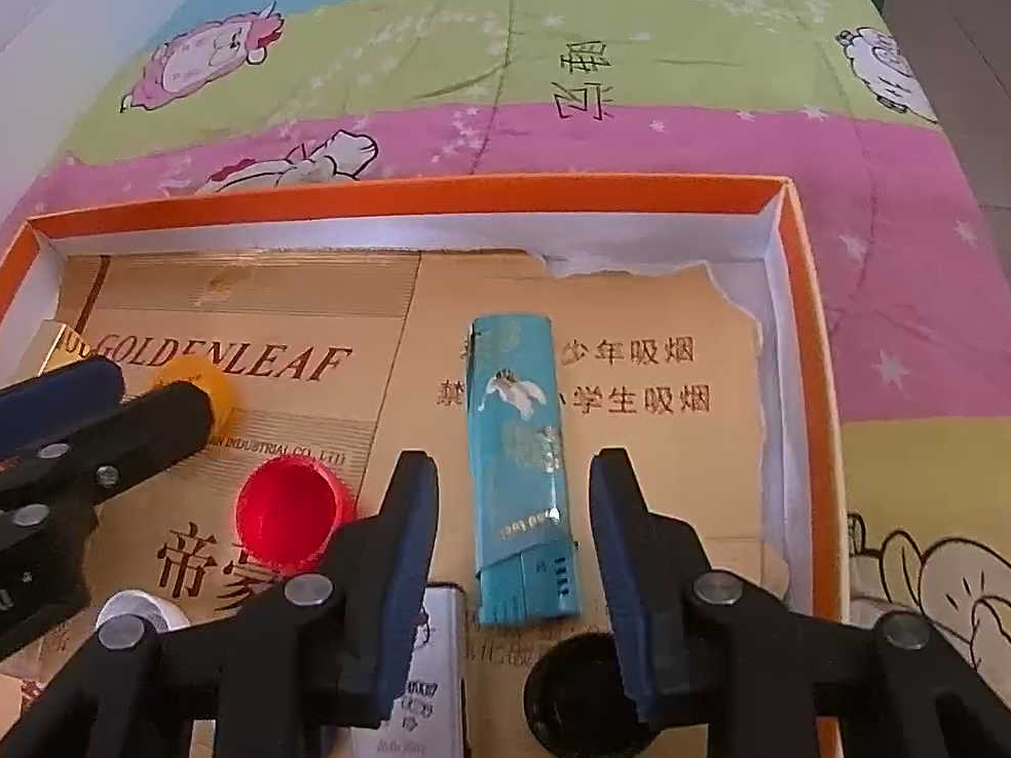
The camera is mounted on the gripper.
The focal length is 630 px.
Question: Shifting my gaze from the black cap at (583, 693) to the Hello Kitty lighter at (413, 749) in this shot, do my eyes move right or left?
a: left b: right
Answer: a

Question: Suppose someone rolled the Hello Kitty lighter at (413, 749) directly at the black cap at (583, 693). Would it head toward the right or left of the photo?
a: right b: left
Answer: a

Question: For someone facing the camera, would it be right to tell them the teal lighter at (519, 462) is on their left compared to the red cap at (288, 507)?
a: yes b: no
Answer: a

